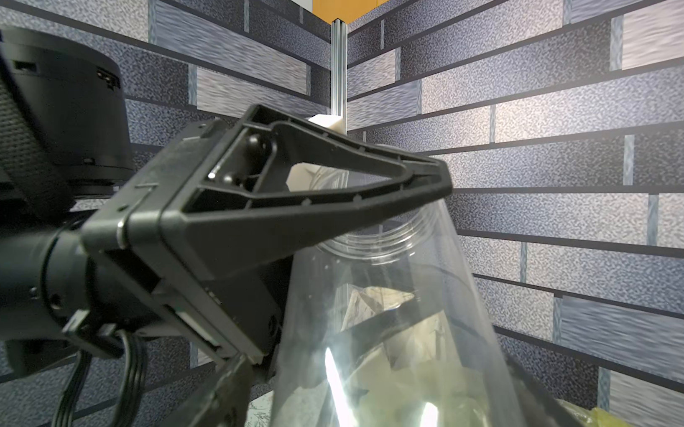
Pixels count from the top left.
| Euclidean distance the surface at (557, 217) to the surface at (654, 65) | 24.5 cm. |
| the surface at (42, 12)–the surface at (512, 320) distance | 93.5 cm. |
| how much farther the surface at (42, 12) is than the surface at (654, 65) | 9.7 cm. |
